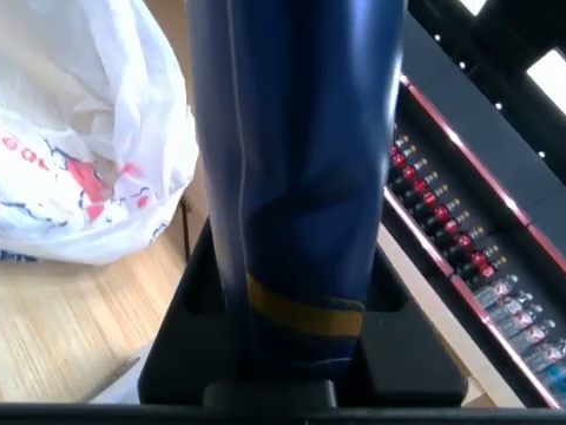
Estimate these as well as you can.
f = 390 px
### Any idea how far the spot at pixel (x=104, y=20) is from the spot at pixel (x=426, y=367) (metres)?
They're about 0.364 m apart.

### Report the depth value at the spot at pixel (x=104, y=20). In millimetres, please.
I'd say 320 mm.

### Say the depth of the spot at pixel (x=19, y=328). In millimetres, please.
Depth: 179 mm.

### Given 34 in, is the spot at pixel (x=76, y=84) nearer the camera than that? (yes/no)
yes

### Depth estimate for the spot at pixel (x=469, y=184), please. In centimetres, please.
About 183.3 cm.

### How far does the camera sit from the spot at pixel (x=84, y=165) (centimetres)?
Depth: 32.7 cm.

